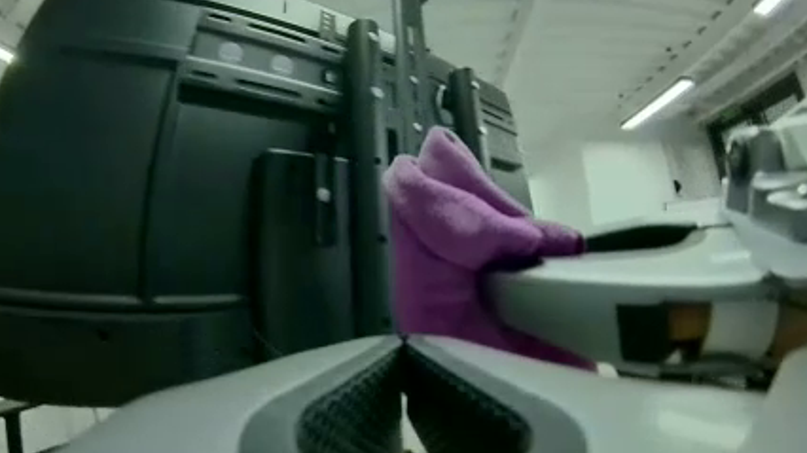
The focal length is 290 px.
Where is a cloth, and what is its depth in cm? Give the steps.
Location: (446, 234)
Opposite edges: (392, 254), (587, 244)
Apparent size = √((587 - 392)² + (254 - 244)²) = 195 px
Physical size ≈ 8.3 cm
Distance from the camera = focal length × physical size / apparent size = 290 × 8.3 / 195 = 12.3 cm
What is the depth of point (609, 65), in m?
2.435
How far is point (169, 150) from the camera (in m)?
0.305
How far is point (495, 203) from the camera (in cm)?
12.5
